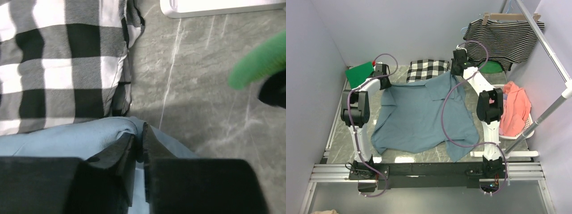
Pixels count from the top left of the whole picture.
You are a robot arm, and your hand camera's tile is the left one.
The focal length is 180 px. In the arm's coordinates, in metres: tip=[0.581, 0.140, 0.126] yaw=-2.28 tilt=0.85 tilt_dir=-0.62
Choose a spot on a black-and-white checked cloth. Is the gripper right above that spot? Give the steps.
Black-and-white checked cloth: at (57, 57)
Where the gripper would land: (151, 116)
Error right in the picture ≈ -0.113 m
Error up in the picture ≈ 0.078 m
Picture right, in the arm's axes = (cos(yaw), sin(yaw)) = (cos(-2.28), sin(-2.28)) = (-0.651, -0.759)
Picture up, in the arm's axes = (-sin(yaw), cos(yaw)) = (0.759, -0.651)
Move = error right × picture right + error up × picture up = -0.113 × (-0.651, -0.759) + 0.078 × (0.759, -0.651) = (0.133, 0.035) m
Target = tip + move = (0.581, 0.140) + (0.133, 0.035) = (0.714, 0.175) m
Length of the move = √(0.133² + 0.035²) = 0.138 m
Lined up (within 0.02 m)? 0.138 ≥ 0.02, so no
